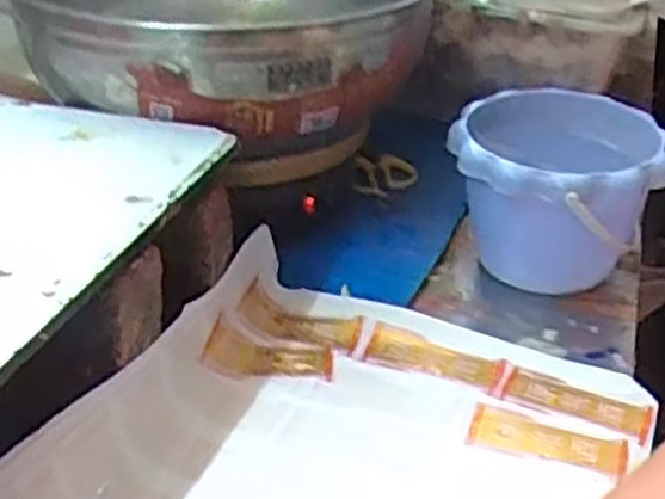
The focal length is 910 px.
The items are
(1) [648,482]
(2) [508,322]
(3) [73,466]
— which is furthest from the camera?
(2) [508,322]

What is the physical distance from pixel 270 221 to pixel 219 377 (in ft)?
0.45

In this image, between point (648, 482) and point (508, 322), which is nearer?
point (648, 482)

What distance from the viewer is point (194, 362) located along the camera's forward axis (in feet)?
1.85

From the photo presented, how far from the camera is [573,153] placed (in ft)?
2.39

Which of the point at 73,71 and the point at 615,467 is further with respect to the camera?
the point at 73,71

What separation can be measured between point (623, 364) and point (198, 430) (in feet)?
0.95

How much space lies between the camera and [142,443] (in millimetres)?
502

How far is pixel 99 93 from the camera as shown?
59.9cm

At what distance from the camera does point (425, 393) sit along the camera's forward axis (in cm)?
57.6

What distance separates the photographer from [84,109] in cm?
61.8

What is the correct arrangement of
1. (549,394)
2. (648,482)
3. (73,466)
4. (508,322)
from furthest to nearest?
(508,322)
(549,394)
(73,466)
(648,482)

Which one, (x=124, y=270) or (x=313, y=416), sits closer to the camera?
(x=124, y=270)

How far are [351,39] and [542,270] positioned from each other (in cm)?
22.2

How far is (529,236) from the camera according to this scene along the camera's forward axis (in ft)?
2.09

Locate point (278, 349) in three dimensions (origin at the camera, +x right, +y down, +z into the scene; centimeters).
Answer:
(-3.6, 6.7, 60.7)

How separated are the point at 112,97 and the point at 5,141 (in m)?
0.07

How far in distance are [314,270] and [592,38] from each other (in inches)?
14.30

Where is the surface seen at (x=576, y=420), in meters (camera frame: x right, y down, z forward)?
(0.150, 0.105, 0.553)

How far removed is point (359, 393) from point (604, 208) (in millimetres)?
220

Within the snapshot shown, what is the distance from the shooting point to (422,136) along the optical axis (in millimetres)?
857

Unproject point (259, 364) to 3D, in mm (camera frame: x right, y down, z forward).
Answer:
(-47, 75, 592)

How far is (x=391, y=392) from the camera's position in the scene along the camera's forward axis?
1.886ft
